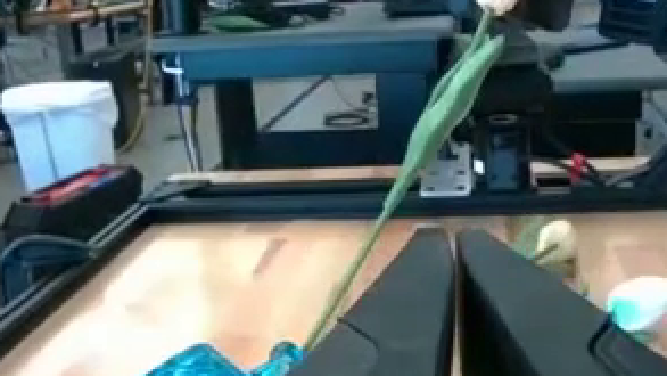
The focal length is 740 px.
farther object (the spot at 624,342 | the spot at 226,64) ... spot at 226,64
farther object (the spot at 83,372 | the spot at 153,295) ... spot at 153,295
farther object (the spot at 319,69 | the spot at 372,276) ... spot at 319,69
